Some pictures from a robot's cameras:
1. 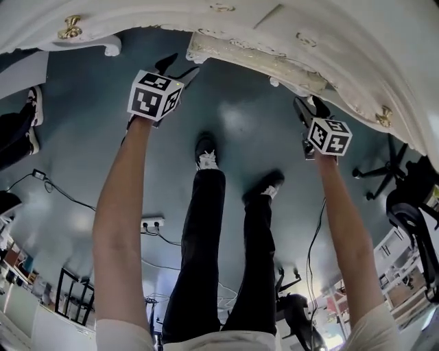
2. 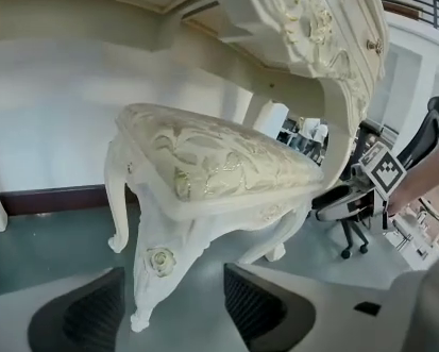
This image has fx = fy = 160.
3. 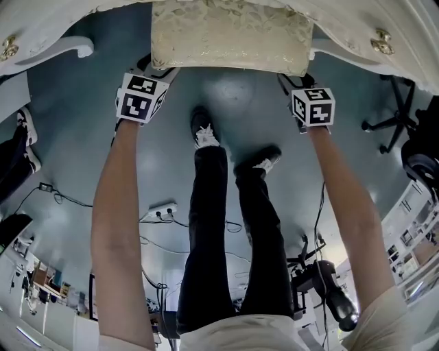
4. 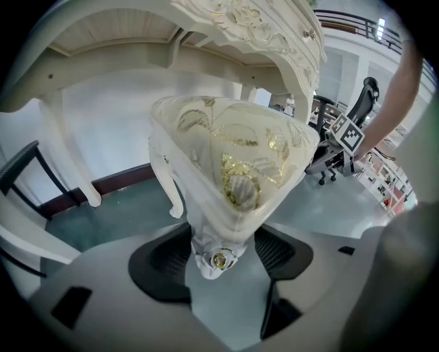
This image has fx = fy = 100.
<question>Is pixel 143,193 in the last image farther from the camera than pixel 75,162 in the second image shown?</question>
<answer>yes</answer>
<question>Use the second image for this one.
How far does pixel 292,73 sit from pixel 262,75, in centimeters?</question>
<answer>10.1 centimetres</answer>
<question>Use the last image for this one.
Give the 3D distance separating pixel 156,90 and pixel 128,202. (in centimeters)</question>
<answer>53.5 centimetres</answer>
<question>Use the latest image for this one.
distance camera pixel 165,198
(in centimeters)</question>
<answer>47.3 centimetres</answer>
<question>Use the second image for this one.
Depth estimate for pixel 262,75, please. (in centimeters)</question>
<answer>53.0 centimetres</answer>
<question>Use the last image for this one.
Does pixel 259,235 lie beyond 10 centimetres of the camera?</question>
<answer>no</answer>
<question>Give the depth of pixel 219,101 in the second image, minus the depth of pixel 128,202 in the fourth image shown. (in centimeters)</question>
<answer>22.3 centimetres</answer>
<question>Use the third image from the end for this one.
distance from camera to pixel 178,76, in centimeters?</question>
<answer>46.8 centimetres</answer>
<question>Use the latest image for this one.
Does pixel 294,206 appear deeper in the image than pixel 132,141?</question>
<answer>yes</answer>
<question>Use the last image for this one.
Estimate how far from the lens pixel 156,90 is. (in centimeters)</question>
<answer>33.4 centimetres</answer>
